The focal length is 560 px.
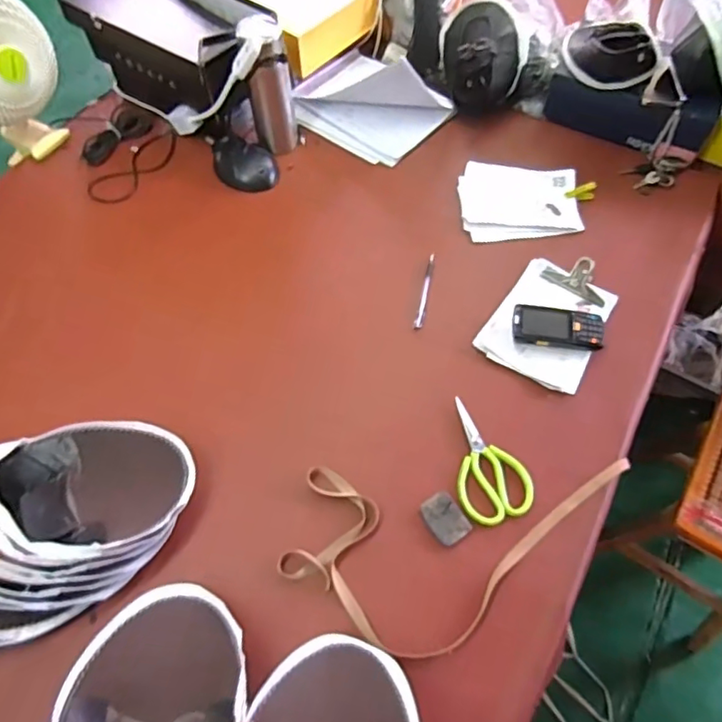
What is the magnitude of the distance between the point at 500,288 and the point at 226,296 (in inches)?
17.99

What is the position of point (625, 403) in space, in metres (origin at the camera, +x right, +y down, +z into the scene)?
(0.410, 0.067, 0.831)

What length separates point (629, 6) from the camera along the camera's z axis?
4.203 ft

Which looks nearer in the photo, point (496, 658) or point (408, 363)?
point (496, 658)

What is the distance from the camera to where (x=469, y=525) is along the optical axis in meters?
0.75

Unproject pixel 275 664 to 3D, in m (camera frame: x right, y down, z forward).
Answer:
(-0.098, 0.353, 0.647)

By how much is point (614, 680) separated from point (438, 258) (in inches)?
45.41

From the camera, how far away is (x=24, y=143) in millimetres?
1172

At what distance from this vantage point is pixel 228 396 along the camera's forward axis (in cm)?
84.0

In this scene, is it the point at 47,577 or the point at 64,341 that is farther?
the point at 64,341

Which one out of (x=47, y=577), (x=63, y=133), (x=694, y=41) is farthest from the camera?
(x=63, y=133)

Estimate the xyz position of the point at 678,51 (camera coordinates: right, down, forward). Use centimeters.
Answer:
(59.7, -57.9, 102.1)

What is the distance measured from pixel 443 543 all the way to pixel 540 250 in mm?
551

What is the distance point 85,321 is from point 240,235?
0.29 m

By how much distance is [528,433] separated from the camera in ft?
2.68

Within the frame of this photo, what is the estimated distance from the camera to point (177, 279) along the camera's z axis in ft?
3.05

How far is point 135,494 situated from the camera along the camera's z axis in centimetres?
73.3

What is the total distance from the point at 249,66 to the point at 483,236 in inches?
19.37

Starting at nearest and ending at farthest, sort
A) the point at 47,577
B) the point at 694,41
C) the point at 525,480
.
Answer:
the point at 47,577 < the point at 525,480 < the point at 694,41

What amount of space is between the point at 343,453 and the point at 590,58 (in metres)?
0.89

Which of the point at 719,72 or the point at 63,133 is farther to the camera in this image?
the point at 63,133

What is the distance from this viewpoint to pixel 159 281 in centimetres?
92.6

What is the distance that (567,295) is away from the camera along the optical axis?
0.92 meters
